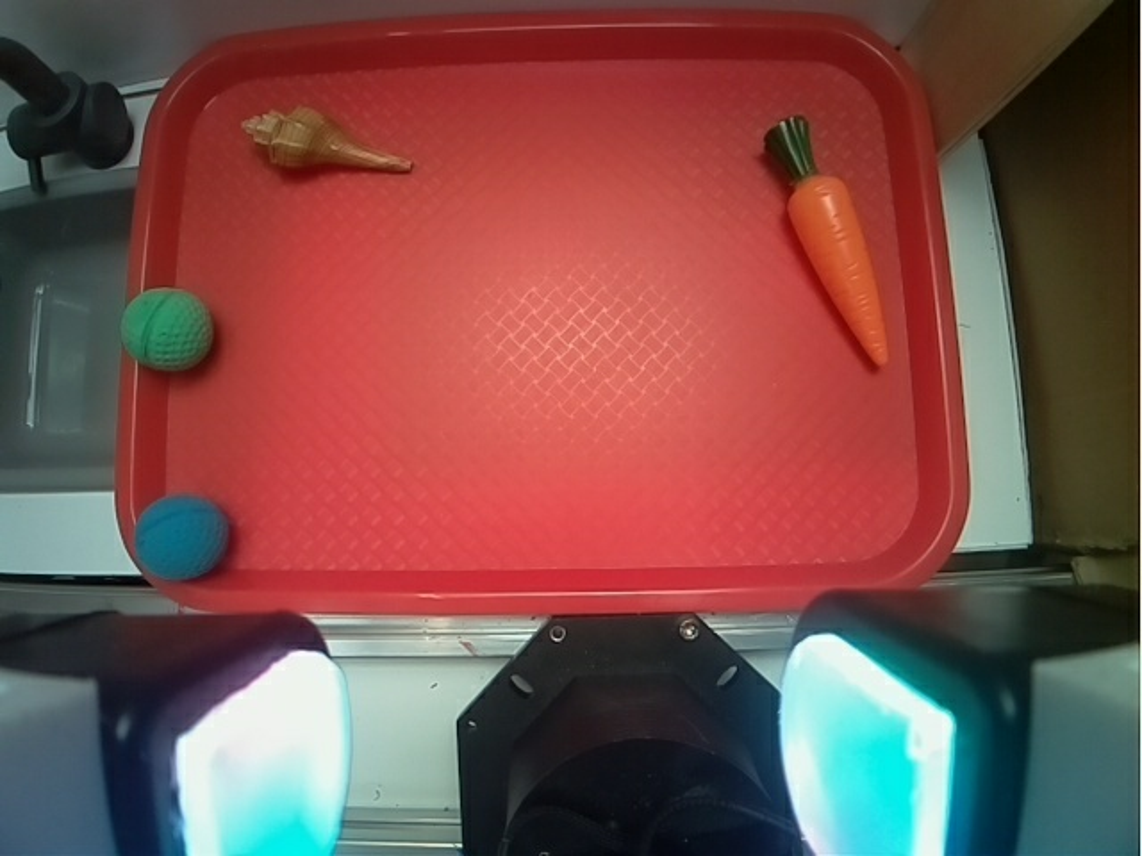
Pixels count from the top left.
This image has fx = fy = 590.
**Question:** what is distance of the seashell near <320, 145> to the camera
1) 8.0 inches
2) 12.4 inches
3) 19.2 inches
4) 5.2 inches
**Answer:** 2

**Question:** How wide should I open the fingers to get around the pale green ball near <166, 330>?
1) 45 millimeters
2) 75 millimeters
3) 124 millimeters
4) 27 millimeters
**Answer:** 1

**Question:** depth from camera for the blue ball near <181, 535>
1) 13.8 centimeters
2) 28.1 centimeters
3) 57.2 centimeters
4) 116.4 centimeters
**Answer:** 2

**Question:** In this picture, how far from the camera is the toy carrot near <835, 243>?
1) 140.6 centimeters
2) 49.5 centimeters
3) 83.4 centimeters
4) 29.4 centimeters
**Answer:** 4

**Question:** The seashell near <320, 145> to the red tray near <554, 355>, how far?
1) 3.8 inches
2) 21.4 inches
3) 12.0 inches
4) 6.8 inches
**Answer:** 4

